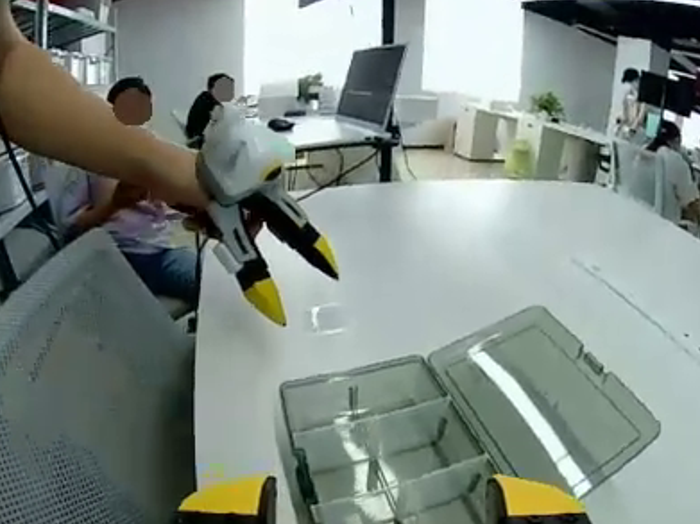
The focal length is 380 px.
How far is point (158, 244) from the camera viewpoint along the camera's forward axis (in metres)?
1.153

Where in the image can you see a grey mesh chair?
(34,451)

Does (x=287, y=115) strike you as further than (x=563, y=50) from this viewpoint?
No

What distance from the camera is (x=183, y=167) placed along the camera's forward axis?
1.108ft

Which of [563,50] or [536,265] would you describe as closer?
[536,265]

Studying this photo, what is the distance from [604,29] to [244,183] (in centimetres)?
626.7

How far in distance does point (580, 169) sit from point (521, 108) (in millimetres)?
1480

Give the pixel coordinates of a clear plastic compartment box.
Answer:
(384, 476)

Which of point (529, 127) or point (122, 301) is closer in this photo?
point (122, 301)

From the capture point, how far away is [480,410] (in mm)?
250

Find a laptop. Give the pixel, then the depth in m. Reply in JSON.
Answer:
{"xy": [371, 83], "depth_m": 0.933}

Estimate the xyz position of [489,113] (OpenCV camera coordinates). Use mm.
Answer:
(1562, -1755, 3904)

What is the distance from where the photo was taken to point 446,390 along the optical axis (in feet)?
0.848

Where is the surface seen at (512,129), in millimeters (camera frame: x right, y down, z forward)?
(1828, -1577, 3874)

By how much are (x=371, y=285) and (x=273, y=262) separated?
6.08 inches

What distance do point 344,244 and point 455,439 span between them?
15.51 inches

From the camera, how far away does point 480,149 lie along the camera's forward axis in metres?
4.189

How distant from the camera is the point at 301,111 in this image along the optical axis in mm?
2547

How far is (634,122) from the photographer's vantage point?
9.708 ft

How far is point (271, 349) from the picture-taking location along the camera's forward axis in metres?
0.372

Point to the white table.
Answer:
(697, 485)
